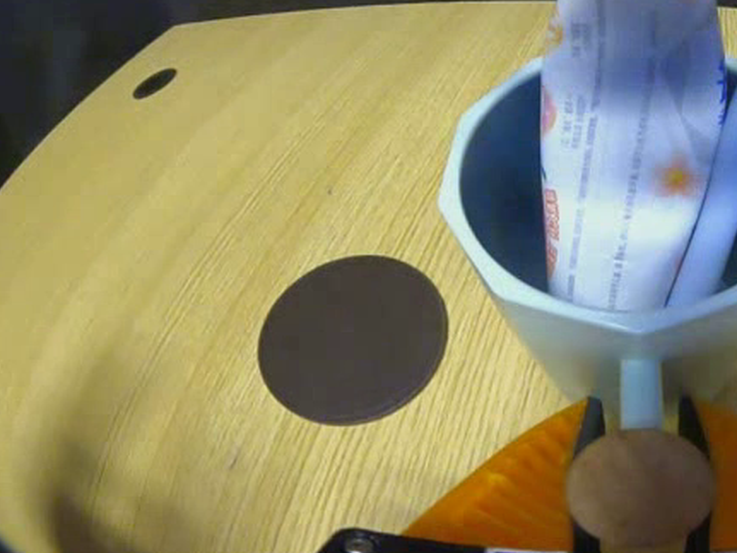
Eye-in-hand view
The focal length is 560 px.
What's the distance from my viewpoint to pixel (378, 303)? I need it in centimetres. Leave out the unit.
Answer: 24.4
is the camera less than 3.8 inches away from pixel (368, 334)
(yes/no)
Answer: no
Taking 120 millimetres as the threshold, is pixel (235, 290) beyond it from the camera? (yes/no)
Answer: yes
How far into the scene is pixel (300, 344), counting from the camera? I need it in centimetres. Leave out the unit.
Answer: 24.6
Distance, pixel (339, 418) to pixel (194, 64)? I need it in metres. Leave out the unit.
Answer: 0.460
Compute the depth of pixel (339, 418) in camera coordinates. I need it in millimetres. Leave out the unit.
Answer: 218
